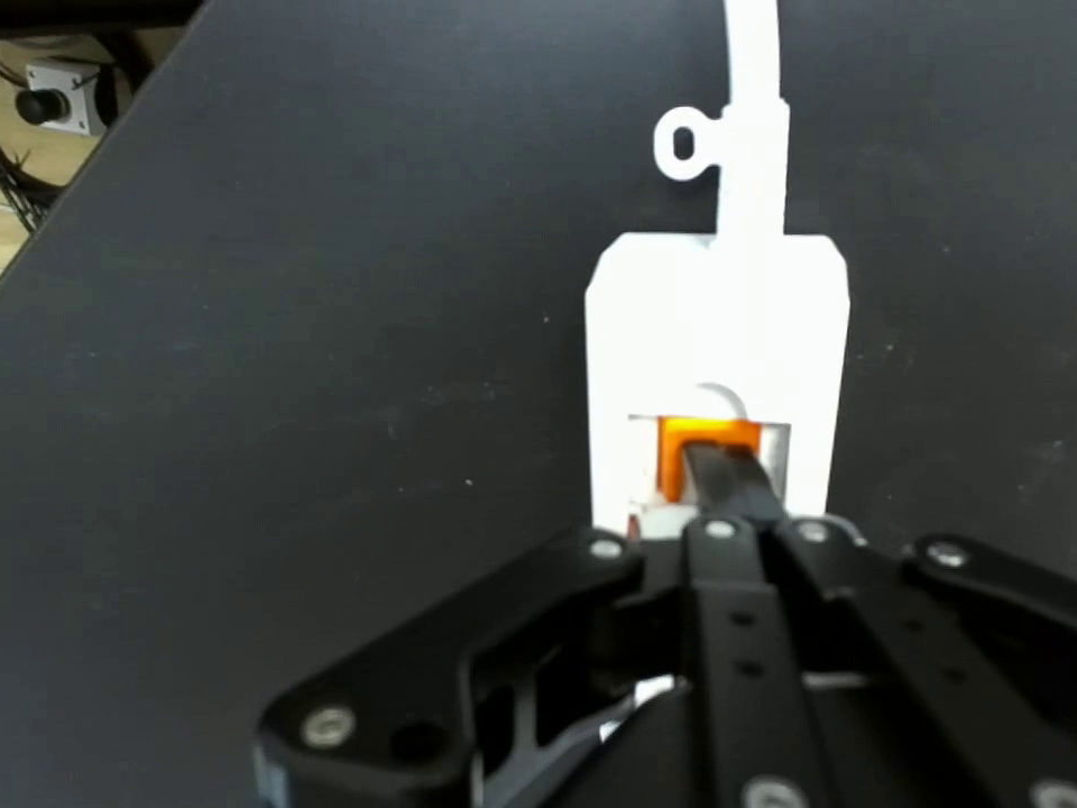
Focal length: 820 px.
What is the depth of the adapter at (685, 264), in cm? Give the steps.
True span ~ 4.9 cm
Edges: (596, 267), (844, 259)
Span in pixels = sqrt((844 - 596)**2 + (267 - 259)**2) = 248 px
Distance from the camera = focal length * true span / span in pixels = 820 * 4.9 / 248 = 16.2 cm
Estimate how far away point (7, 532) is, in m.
0.286
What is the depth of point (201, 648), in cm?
29.1
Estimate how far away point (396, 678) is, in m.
0.092
